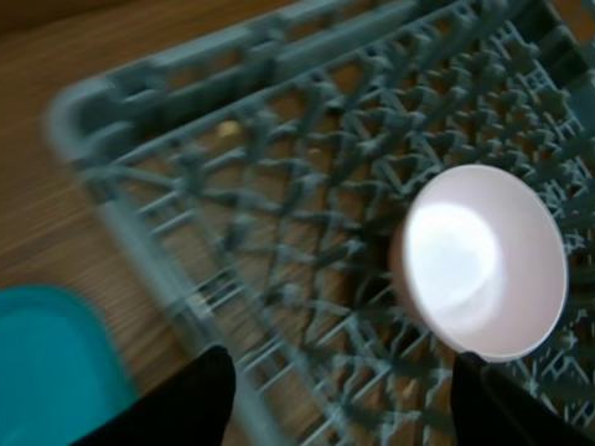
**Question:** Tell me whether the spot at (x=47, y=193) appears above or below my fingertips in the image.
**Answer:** In the image, the spot at (x=47, y=193) is above the fingertips.

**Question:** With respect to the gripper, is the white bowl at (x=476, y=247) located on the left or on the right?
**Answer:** From what I can see, right.

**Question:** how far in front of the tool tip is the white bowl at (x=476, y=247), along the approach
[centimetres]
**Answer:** The white bowl at (x=476, y=247): 15.6 centimetres.

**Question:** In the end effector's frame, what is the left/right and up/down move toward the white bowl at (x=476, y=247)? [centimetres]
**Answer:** Go 8.5 centimetres right and 5.6 centimetres down.

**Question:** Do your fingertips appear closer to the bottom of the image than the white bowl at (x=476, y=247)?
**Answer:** Yes.

